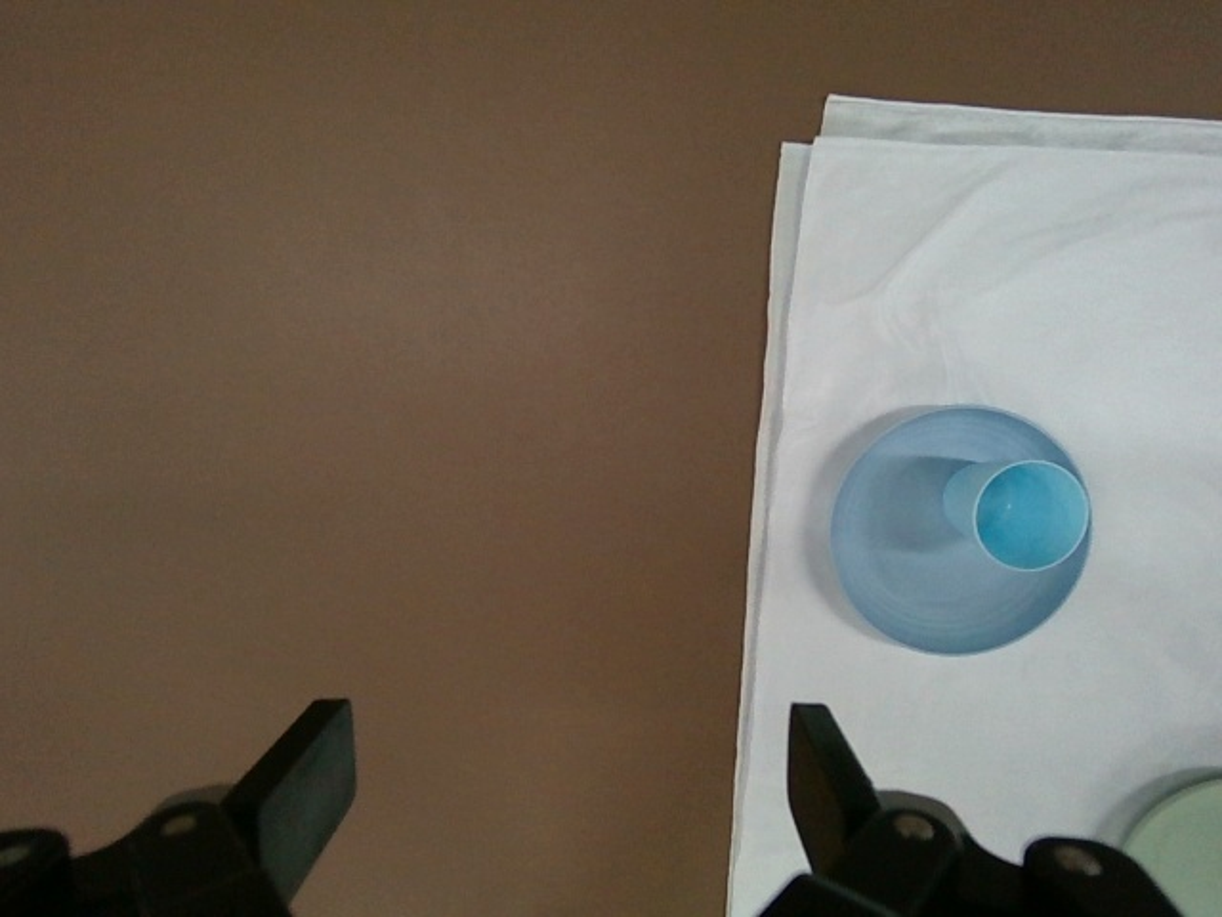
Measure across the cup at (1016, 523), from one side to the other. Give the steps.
True span ≈ 8.0 cm
Edge pixels: (1016, 461), (1016, 570)
Apparent span = 570 - 461 = 109 px
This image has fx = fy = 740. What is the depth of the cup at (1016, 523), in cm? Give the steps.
Depth = focal length × true span / apparent span = 740 × 8.0 / 109 = 54.3 cm
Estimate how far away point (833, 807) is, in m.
0.116
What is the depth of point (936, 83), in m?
0.545
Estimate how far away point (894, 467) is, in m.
0.583
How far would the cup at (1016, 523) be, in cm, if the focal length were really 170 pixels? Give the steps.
Depth = focal length × true span / apparent span = 170 × 8.0 / 109 = 12.5 cm
